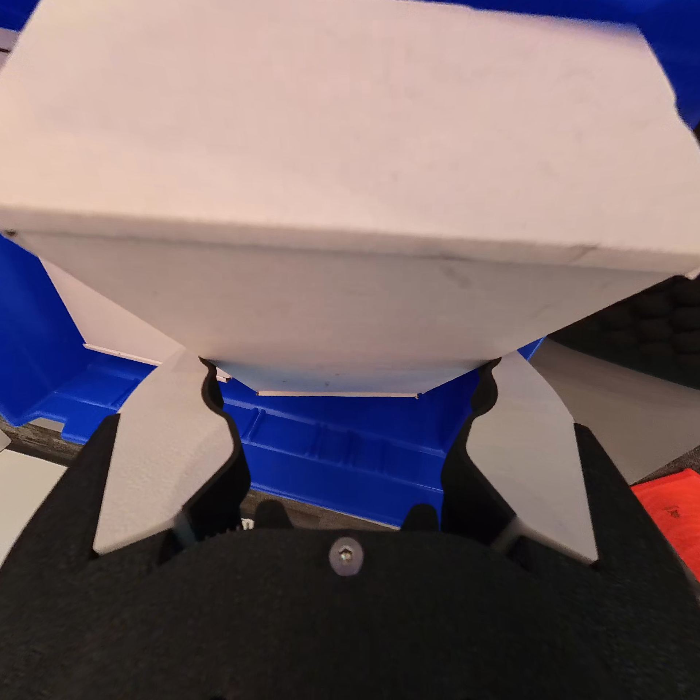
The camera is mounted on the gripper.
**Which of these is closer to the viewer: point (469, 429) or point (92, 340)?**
It's point (469, 429).

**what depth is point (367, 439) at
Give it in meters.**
About 0.205 metres.

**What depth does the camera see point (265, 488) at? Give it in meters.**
Close to 0.176 metres.

